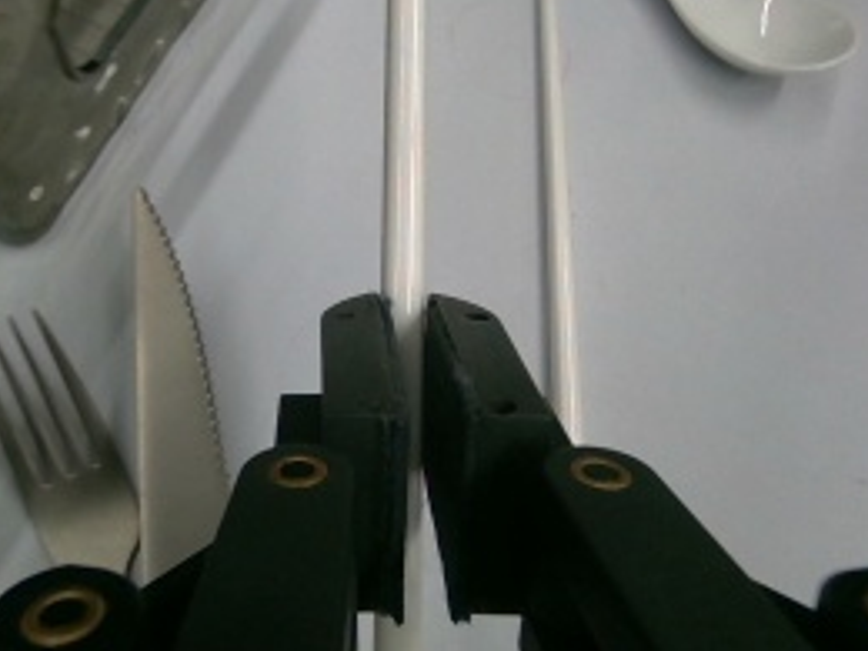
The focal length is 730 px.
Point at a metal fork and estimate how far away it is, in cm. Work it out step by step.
Location: (58, 442)
Edge pixels: (14, 466), (106, 428)
Size in the image = √((106 - 14)² + (466 - 428)²) = 100 px
Actual size ≈ 2.3 cm
Depth = focal length · actual size / size in the image = 730 · 2.3 / 100 = 16.8 cm
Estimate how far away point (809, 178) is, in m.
0.228
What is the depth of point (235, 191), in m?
0.204
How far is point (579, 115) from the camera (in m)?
0.226
